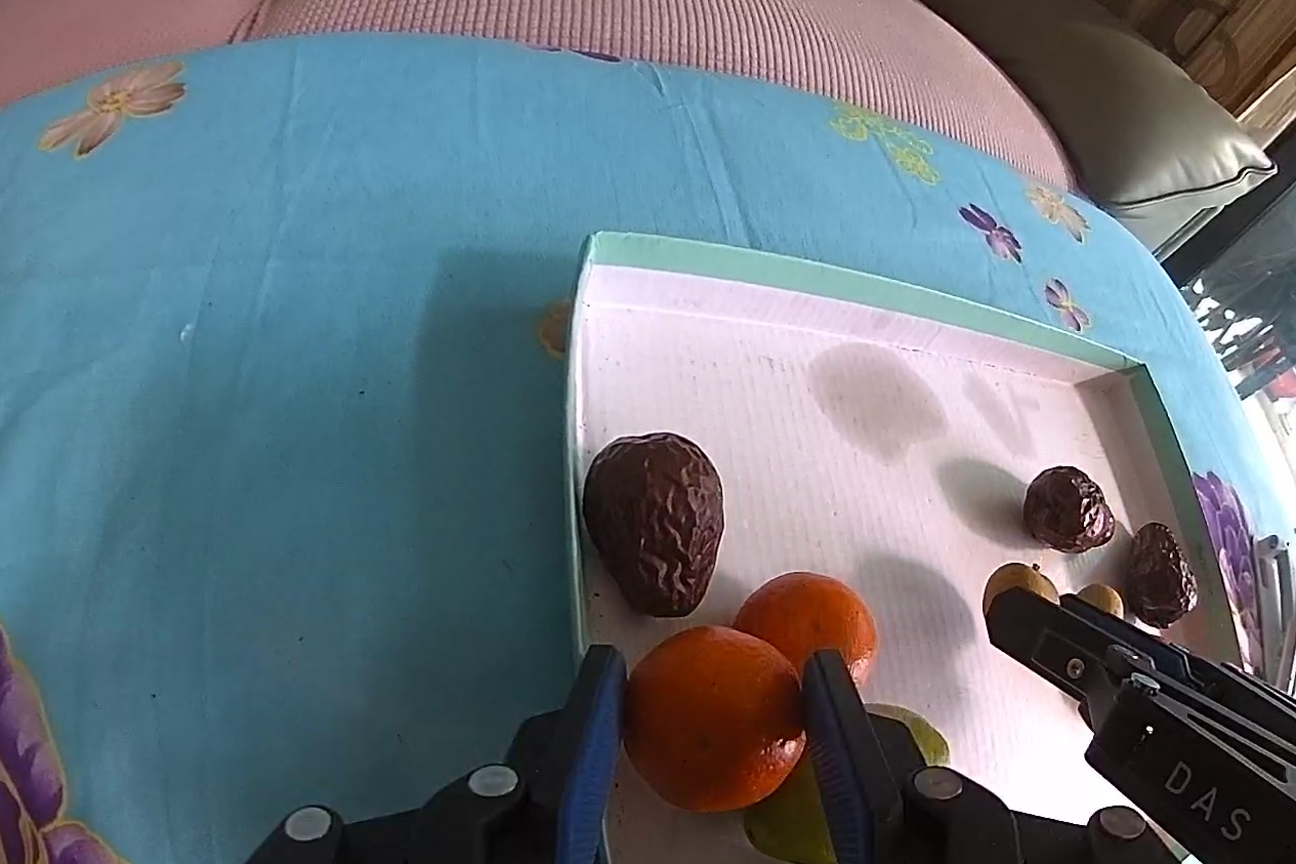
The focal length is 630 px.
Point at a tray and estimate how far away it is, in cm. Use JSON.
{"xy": [875, 425], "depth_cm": 22.0}
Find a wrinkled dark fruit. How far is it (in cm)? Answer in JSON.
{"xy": [653, 494], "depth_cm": 14.6}
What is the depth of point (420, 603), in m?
0.14
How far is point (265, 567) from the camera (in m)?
0.13
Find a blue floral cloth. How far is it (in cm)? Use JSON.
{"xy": [220, 383], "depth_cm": 14.5}
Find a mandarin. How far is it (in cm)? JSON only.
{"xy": [709, 707], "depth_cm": 11.4}
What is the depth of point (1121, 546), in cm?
25.1
